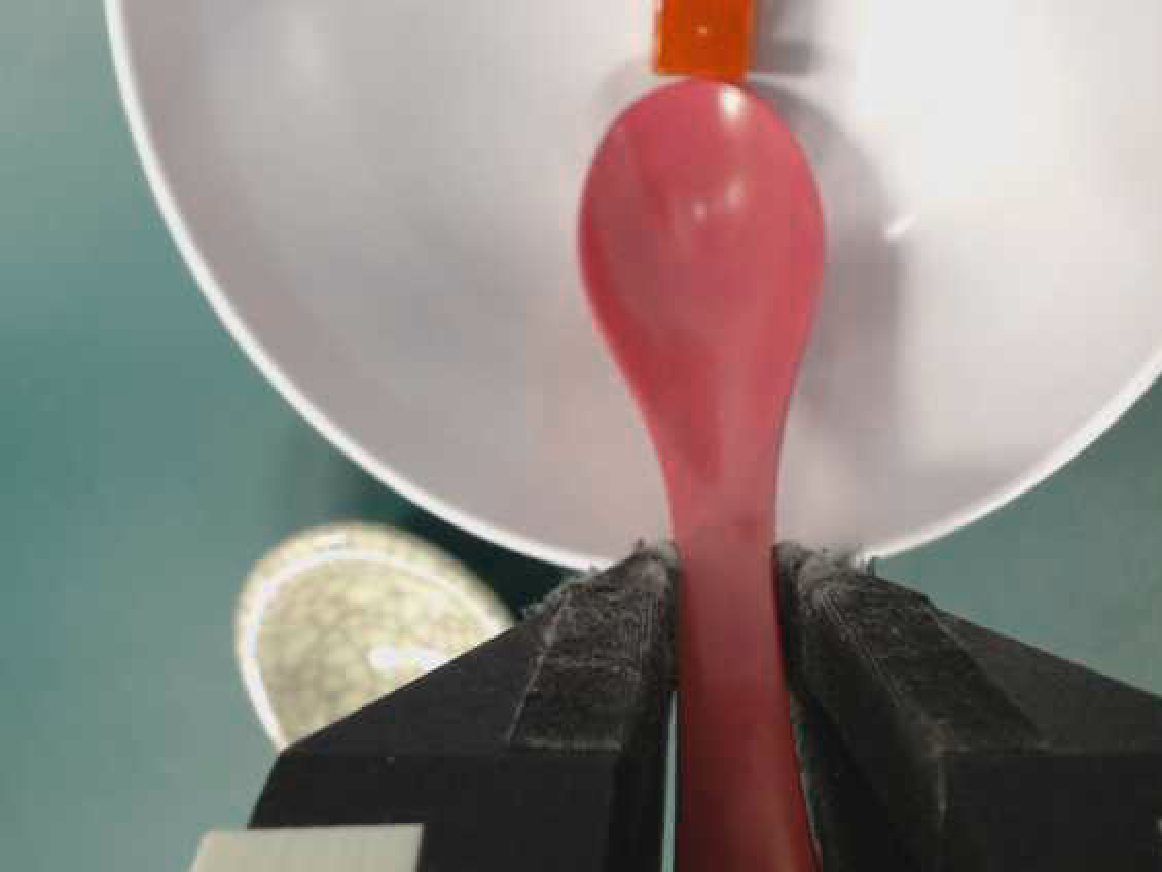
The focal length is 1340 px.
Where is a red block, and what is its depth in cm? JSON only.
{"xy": [708, 35], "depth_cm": 20.4}
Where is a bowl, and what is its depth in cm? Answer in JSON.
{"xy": [1068, 309], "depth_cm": 18.5}
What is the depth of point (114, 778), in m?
0.34
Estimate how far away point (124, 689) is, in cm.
33.0
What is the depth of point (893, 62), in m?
0.21
